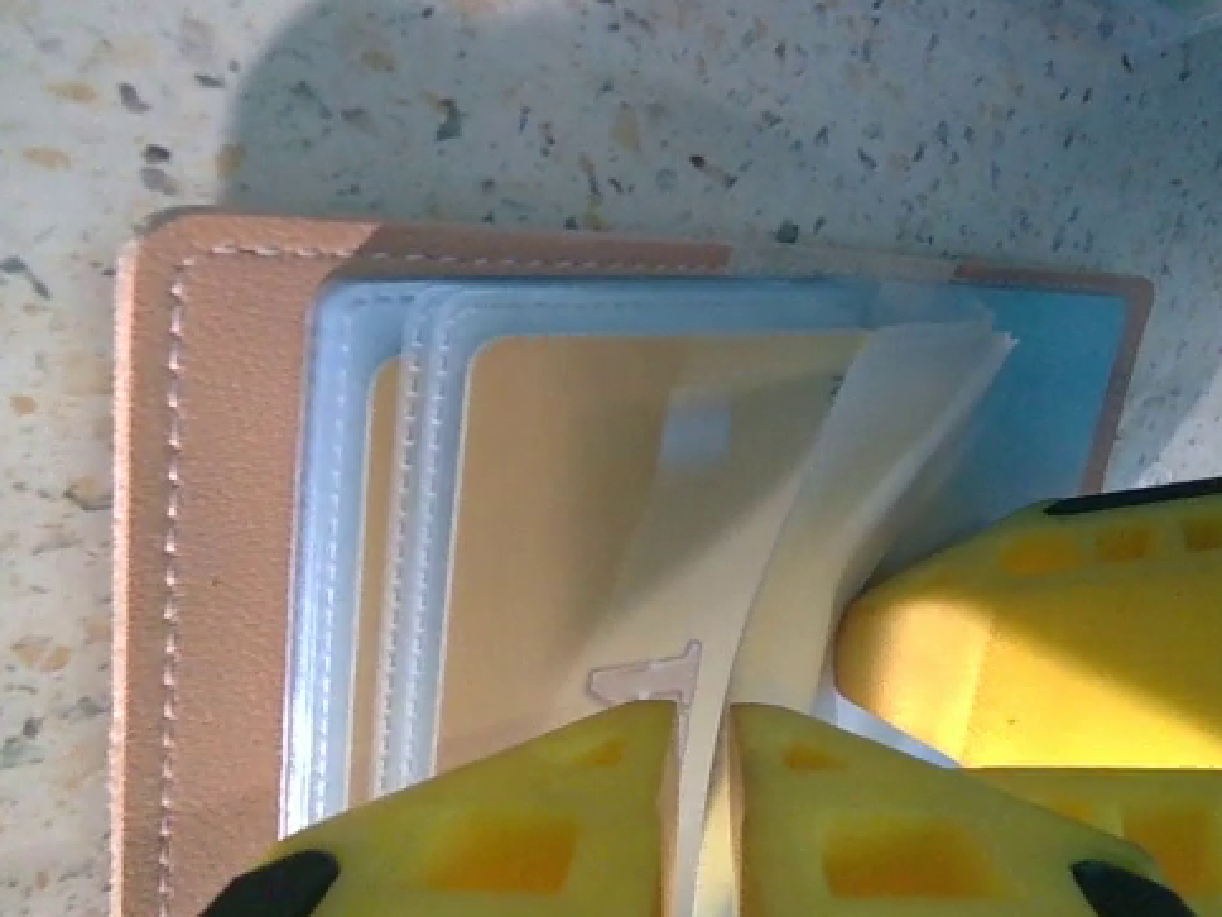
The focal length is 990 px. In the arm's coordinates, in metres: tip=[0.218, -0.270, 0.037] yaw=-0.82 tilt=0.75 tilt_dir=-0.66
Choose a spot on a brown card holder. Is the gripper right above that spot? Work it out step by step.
Brown card holder: at (215, 284)
Spot straight below the gripper: (612, 686)
Error right in the image ≈ -0.030 m
Error up in the image ≈ 0.047 m
Image right, in the arm's axes = (cos(yaw), sin(yaw)) = (cos(-0.82), sin(-0.82)) = (0.682, -0.731)
Image up, in the arm's axes = (-sin(yaw), cos(yaw)) = (0.731, 0.682)
Move = error right × image right + error up × image up = -0.030 × (0.682, -0.731) + 0.047 × (0.731, 0.682) = (0.014, 0.054) m
Goal = tip + move = (0.218, -0.270) + (0.014, 0.054) = (0.232, -0.216) m
Distance to move = √(0.014² + 0.054²) = 0.056 m
Lined up (within 0.02 m)? 0.056 ≥ 0.02, so no
